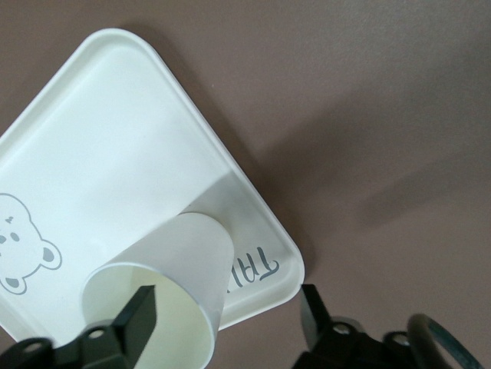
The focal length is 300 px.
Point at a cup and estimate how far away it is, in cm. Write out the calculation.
Position in the image: (185, 257)
Edge pixels: (92, 273), (223, 302)
Size in pixels = sqrt((223 - 92)**2 + (302 - 273)**2) = 134 px
Real size ~ 6.5 cm
Depth = focal length * real size / size in pixels = 300 * 6.5 / 134 = 14.6 cm
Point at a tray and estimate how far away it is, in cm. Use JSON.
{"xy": [111, 153], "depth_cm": 21.2}
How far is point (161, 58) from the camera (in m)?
0.185
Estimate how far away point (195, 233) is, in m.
0.182
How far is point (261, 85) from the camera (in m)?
0.178
